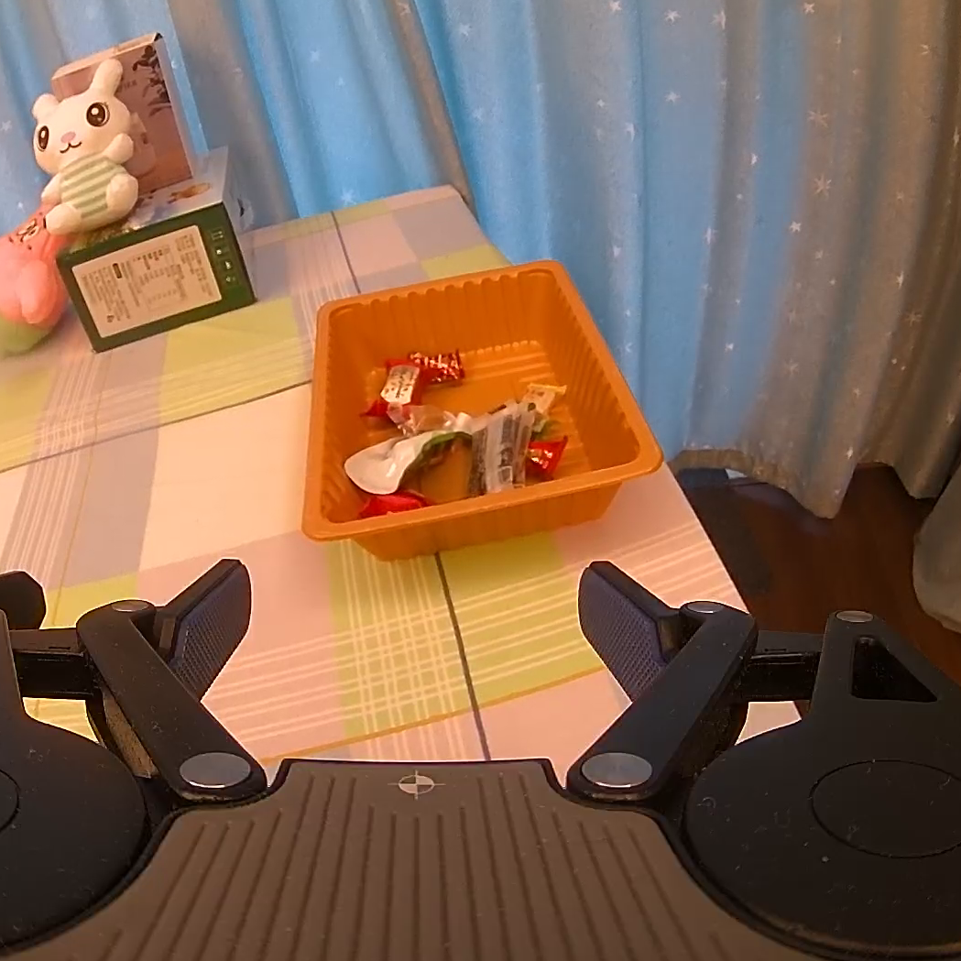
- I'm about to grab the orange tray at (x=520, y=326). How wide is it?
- 218 millimetres
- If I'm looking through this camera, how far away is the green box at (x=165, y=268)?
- 717 millimetres
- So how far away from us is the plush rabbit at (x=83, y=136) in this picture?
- 651 millimetres
